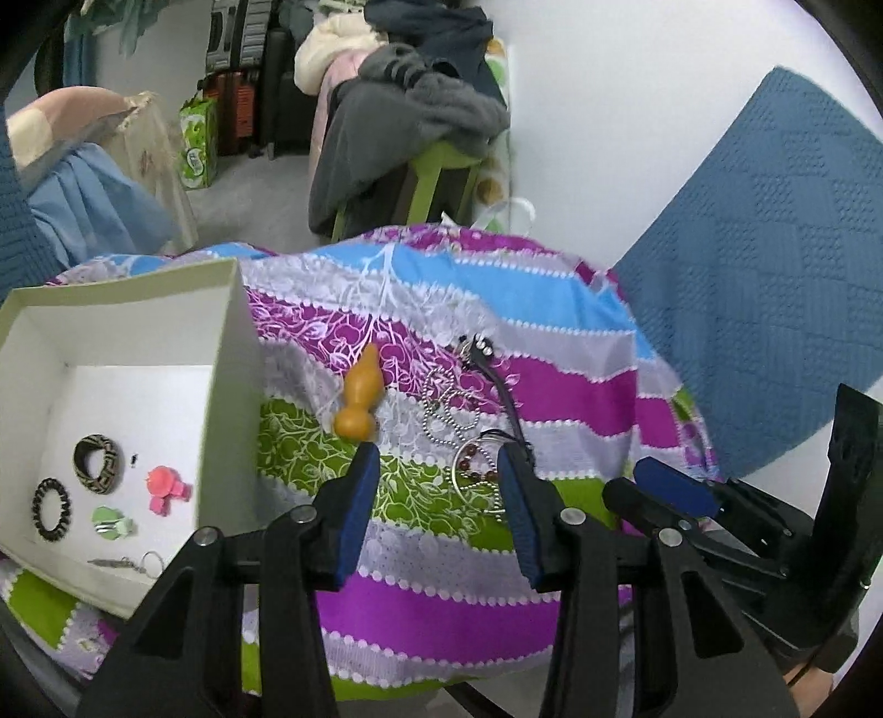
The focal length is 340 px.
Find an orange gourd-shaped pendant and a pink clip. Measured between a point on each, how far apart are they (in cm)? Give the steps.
Orange gourd-shaped pendant: pixel (362, 400), depth: about 22.5 cm
Pink clip: pixel (165, 488), depth: about 16.2 cm
Offset across the image: about 14.6 cm
Depth offset = 22.5 - 16.2 = 6.3 cm
Total distance = sqrt(offset across the image^2 + depth offset^2) = sqrt(14.6^2 + 6.3^2) = 15.9 cm
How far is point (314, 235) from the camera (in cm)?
94.2
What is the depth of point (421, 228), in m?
0.43
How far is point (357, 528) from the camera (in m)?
0.08
